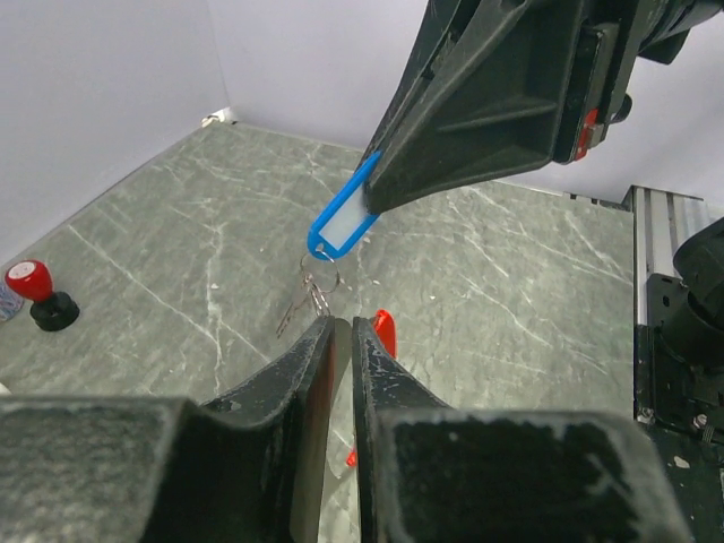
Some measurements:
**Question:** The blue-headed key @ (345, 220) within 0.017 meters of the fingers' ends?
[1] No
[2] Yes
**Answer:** 1

